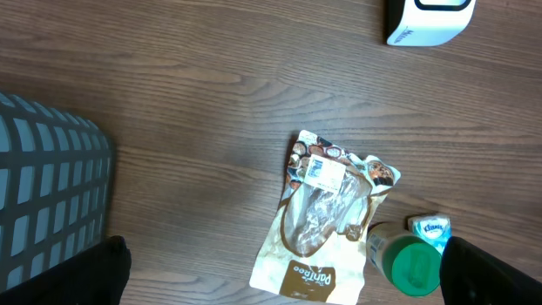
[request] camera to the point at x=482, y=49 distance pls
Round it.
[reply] 41 centimeters.
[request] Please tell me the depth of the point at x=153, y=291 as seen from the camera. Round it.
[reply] 39 centimeters.
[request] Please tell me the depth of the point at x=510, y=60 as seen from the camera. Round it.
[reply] 41 centimeters.
